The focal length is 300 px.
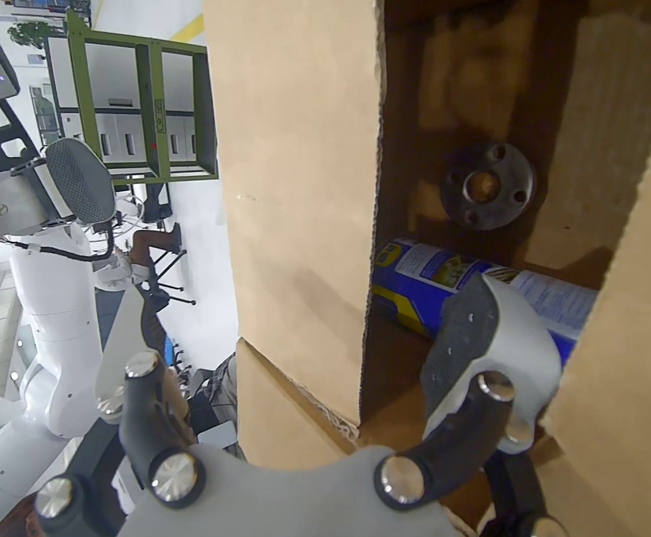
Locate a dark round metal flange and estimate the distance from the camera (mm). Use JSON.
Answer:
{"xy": [487, 185], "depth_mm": 194}

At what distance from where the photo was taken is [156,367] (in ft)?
0.263

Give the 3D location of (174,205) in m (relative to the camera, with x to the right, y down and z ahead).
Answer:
(-1.607, -0.655, 3.056)

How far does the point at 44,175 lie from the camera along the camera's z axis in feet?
0.608

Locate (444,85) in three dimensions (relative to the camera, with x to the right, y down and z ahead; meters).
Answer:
(0.082, -0.127, 0.211)

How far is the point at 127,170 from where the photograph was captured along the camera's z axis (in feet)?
5.196

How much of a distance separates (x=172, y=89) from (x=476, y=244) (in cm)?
187.9

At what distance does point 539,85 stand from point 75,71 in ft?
5.693

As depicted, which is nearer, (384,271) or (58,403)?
(384,271)

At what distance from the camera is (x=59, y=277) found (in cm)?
32.6

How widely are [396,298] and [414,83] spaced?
0.160 meters

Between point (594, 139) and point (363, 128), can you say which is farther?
point (594, 139)

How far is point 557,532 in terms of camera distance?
57 mm

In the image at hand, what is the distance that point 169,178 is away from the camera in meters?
1.450

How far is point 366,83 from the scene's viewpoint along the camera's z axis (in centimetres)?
8.7

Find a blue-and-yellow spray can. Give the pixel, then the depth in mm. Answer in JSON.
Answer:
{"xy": [414, 291], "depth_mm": 201}

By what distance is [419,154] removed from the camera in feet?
0.773

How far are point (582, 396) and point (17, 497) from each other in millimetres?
657

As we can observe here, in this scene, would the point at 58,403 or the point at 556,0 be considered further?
the point at 58,403
